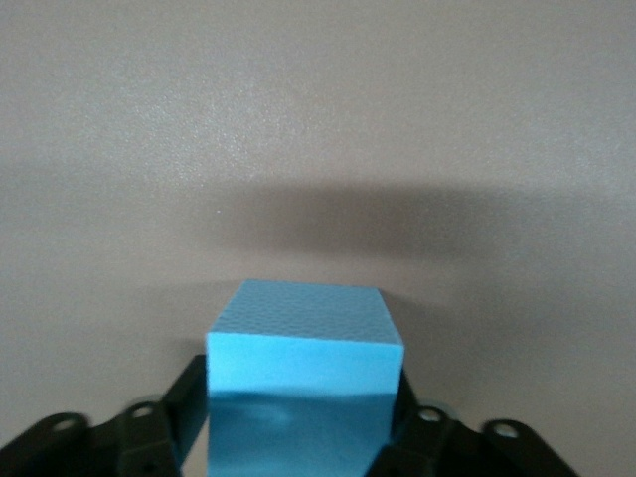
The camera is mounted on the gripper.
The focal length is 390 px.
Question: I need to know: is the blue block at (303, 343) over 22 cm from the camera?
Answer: No.

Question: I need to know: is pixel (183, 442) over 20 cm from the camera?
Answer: No.

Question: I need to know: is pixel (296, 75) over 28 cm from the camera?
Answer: No.

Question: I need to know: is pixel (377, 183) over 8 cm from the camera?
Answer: Yes.

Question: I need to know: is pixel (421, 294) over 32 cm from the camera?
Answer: No.

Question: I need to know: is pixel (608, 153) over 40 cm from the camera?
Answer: No.

